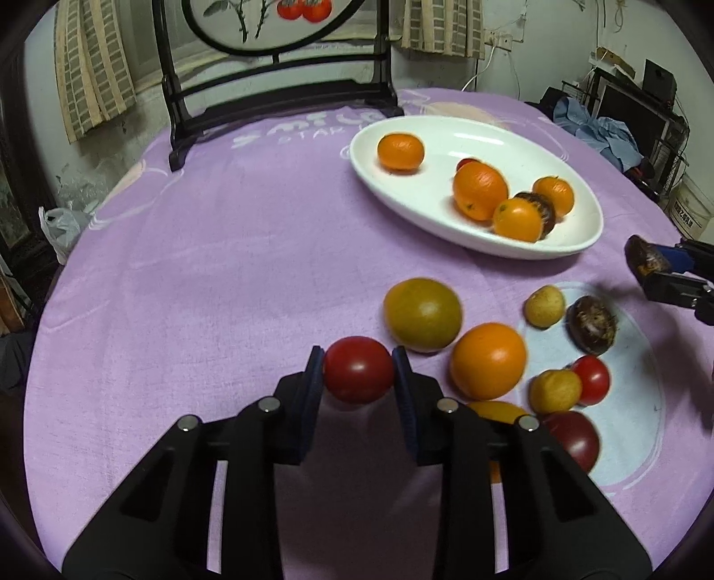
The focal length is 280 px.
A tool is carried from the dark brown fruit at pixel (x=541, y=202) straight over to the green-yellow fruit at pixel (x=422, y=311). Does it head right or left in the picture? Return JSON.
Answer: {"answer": "left"}
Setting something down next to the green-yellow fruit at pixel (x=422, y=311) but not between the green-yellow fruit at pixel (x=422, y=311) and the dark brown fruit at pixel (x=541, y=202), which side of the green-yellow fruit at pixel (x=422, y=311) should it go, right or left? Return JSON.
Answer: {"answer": "left"}
